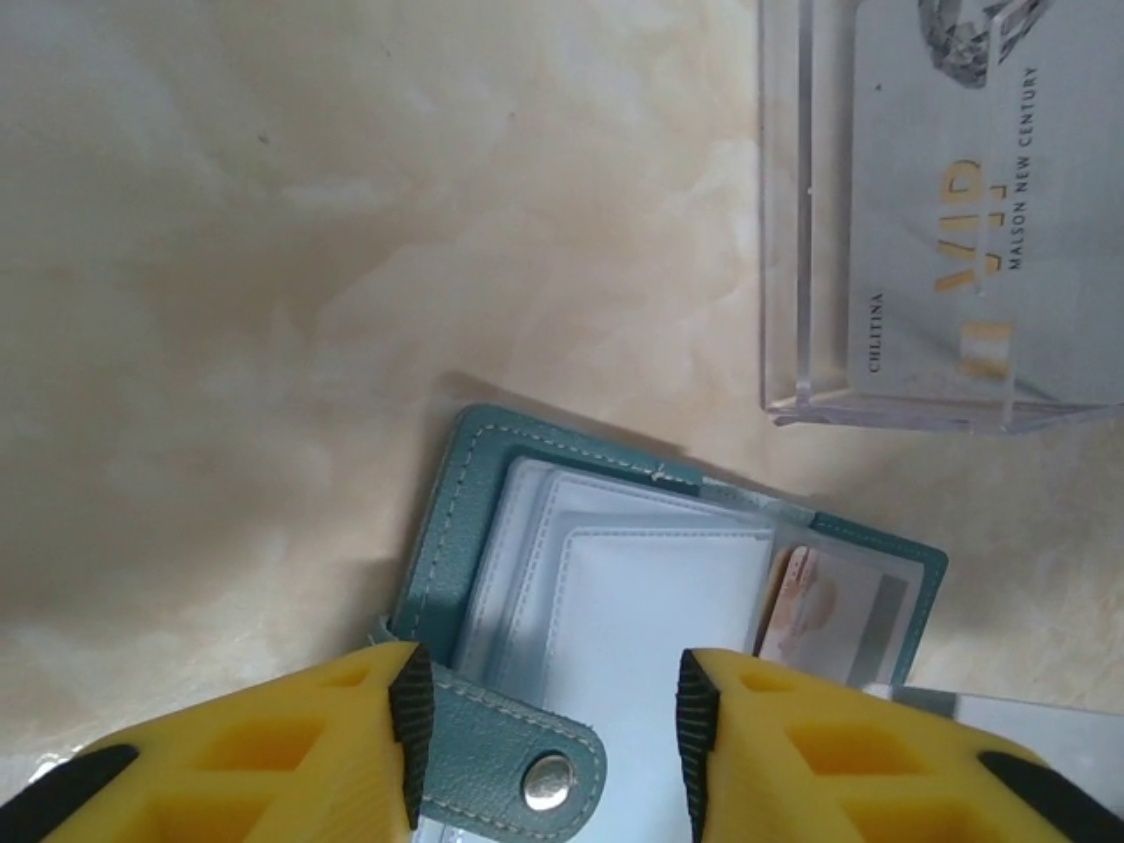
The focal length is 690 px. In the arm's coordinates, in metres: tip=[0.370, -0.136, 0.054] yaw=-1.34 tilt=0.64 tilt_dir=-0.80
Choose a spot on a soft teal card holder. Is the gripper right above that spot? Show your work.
Soft teal card holder: at (489, 736)
Where the gripper would land: (459, 602)
Gap right in the picture ≈ -0.001 m
Gap up in the picture ≈ -0.017 m
Picture right, in the arm's axes = (cos(yaw), sin(yaw)) = (cos(-1.34), sin(-1.34)) = (0.229, -0.973)
Picture up, in the arm's axes = (-sin(yaw), cos(yaw)) = (0.973, 0.229)
Move = gap right × picture right + gap up × picture up = -0.001 × (0.229, -0.973) + (-0.017) × (0.973, 0.229) = (-0.017, -0.003) m
Target = tip + move = (0.370, -0.136) + (-0.017, -0.003) = (0.353, -0.139) m
Length of the move = √((-0.017)² + (-0.003)²) = 0.017 m
Lined up (within 0.02 m)? 0.017 < 0.02, so yes
